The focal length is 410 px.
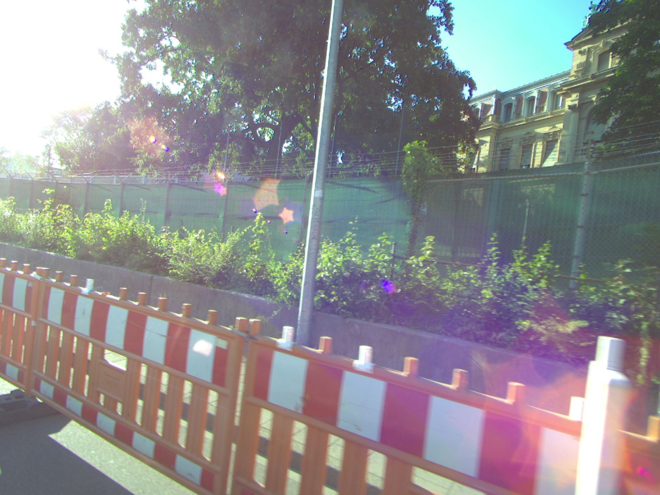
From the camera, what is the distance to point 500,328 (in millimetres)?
4577

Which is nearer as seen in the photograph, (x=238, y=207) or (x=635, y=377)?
(x=635, y=377)

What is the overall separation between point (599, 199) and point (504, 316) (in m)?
2.25

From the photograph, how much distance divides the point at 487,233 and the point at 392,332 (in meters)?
2.56

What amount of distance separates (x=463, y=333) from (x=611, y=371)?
1345 millimetres

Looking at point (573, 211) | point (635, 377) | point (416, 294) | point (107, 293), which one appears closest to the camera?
point (635, 377)

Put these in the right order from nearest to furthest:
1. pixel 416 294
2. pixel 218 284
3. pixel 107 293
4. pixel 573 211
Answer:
1. pixel 416 294
2. pixel 573 211
3. pixel 218 284
4. pixel 107 293

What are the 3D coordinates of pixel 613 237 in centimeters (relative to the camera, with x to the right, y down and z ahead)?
(366, -12, 538)

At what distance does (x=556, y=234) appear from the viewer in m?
5.75

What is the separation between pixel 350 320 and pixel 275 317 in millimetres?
1083

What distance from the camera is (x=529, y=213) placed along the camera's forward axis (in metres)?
5.94

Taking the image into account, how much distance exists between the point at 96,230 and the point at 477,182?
761cm

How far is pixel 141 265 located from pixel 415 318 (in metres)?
5.20

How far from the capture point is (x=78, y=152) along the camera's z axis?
2249 inches

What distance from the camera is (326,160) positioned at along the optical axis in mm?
5056

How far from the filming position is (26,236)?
371 inches

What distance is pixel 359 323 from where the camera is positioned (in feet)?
16.1

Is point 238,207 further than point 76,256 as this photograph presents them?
Yes

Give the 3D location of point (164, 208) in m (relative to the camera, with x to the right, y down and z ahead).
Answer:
(-4.51, -1.00, 11.02)

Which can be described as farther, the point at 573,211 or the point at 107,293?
the point at 107,293

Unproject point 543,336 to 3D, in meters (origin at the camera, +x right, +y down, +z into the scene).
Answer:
(2.12, 0.85, 4.08)

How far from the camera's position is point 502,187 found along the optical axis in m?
6.21

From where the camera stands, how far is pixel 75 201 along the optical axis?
554 inches
